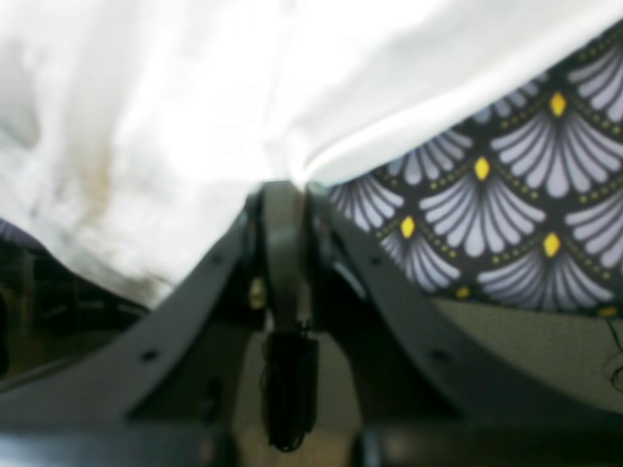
I'd like the distance from the camera to the point at (596,191). Use inches. Roughly is fine. Return JSON.
Answer: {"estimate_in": 4}
From where this photo was taken, how far away is the point at (300,51), in inches? Roughly is fine. Return JSON.
Answer: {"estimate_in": 4}
Camera-to-point at (418,246) range, in inches? Roughly is fine. Return JSON.
Answer: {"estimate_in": 4}
What's the camera's distance to the point at (461,35), in inches? Roughly is fine. Return JSON.
Answer: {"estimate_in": 4}
Is the point at (225,146) less than 3 in from the camera? Return JSON.
Answer: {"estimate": false}
At what distance from the camera does the point at (592,251) appear, in inches? Roughly is fine. Return JSON.
Answer: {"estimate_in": 4}
Can you tell how far the point at (346,175) is from the camera, in inches? Roughly is fine. Return JSON.
Answer: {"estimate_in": 4}
Find the real distance, not the image one, between the point at (596,191) and the point at (225,146). Use inches. Roughly is fine. Return JSON.
Answer: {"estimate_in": 4}
